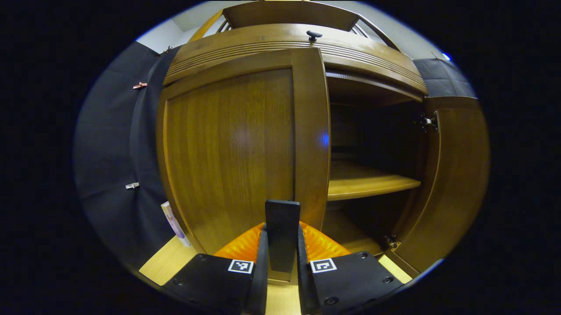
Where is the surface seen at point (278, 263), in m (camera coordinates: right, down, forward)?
(-0.002, 0.128, 0.113)

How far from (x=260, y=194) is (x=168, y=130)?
7.76 inches

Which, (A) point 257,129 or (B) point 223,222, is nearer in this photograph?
(A) point 257,129

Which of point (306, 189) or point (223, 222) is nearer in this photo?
point (306, 189)

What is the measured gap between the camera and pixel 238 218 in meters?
0.172

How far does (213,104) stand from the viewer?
0.150m

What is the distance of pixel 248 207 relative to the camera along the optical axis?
0.164 meters

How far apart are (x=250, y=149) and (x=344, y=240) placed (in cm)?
48.7

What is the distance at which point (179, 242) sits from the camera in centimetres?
38.6

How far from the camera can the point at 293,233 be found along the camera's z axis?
0.105 m

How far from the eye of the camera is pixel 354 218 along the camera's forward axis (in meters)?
0.505

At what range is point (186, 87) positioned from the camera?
0.152 meters

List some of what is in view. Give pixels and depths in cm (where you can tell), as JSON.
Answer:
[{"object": "shelf", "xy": [368, 181], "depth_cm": 25.8}, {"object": "cabinet", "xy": [289, 41]}, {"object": "small black knob", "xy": [314, 35]}]

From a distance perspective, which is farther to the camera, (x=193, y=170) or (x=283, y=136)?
(x=193, y=170)

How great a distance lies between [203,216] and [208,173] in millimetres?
93

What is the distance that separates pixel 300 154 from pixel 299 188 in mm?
40

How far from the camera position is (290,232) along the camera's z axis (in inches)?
4.15

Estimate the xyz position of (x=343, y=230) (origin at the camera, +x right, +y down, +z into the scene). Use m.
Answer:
(0.251, 0.316, 0.443)
